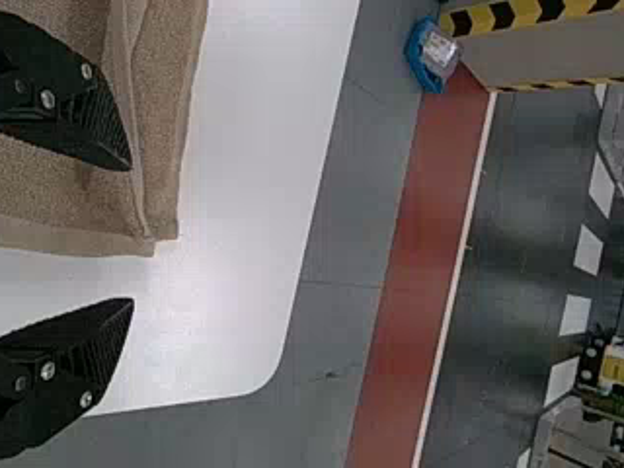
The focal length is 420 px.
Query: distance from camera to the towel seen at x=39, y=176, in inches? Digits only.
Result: 9.1
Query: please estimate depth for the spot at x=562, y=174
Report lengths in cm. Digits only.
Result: 464.4
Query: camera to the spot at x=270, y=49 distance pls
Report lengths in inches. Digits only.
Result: 14.3
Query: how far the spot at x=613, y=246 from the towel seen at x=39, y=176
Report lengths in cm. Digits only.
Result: 995.2
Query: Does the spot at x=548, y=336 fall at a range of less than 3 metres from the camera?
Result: no
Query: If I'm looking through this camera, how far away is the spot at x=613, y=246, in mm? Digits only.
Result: 8312
